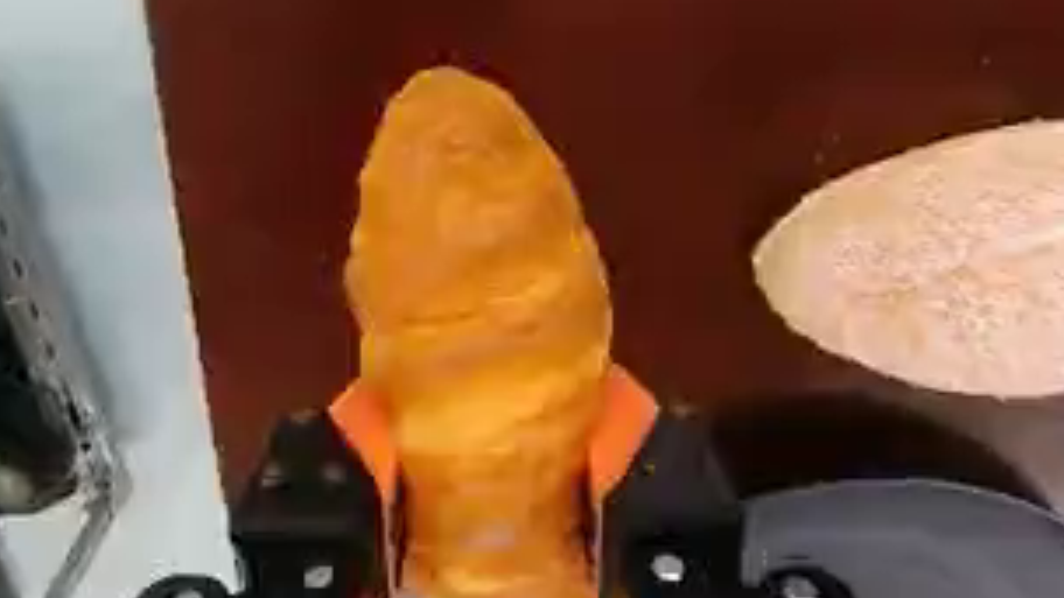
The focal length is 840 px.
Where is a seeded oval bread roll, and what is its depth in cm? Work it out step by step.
Pixel: (1023, 260)
Endpoints: (972, 137), (1015, 396)
Size in the image = sqrt((1015 - 972)**2 + (396 - 137)**2) = 263 px
Actual size ~ 6.1 cm
Depth = focal length * actual size / size in the image = 840 * 6.1 / 263 = 19.5 cm
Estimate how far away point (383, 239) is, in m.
0.153
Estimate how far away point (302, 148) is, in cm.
21.4
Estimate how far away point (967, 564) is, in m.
0.269
